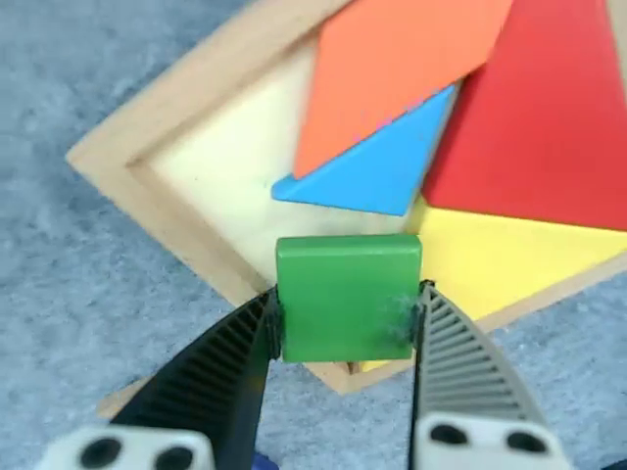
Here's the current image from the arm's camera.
Is distance camera to point (108, 446) smaller than 5 cm?
no
Estimate how far from the lens the yellow triangle at (500, 258) is.
12.2 cm
What depth would a depth sensor at the camera report for the tray at (168, 121)?
9.5 cm
Which is closer to where the photo was taken from, the blue triangle at (377, 166) or point (470, 444)?
point (470, 444)
Does point (589, 356) appear closer to the camera than the red triangle at (539, 128) in this picture?
no
What is the direct line distance between the red triangle at (539, 128) and the blue triangle at (377, 166)?
3.7 cm
Which is farther from the spot the photo was taken from, point (10, 172) or point (323, 52)?
point (10, 172)
What's the spatial distance between the yellow triangle at (500, 258) and point (470, 444)?
6.3 cm
